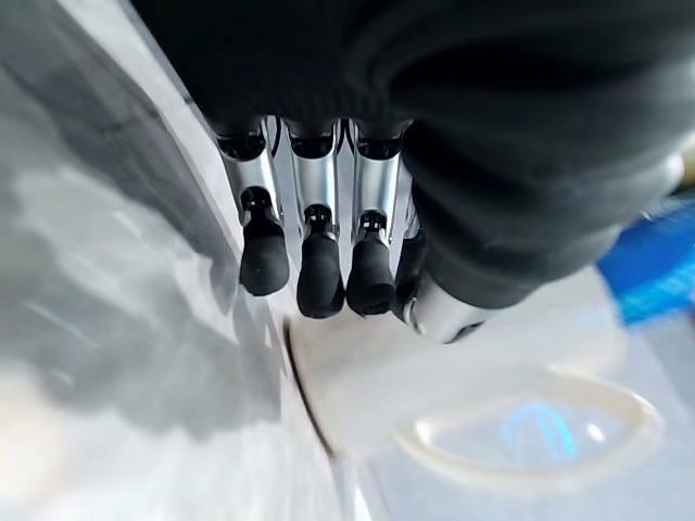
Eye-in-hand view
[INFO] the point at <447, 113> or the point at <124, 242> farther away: The point at <124, 242>
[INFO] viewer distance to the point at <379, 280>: 123 mm
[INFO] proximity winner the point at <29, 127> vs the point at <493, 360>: The point at <29, 127>
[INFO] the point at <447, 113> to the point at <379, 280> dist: 74 mm
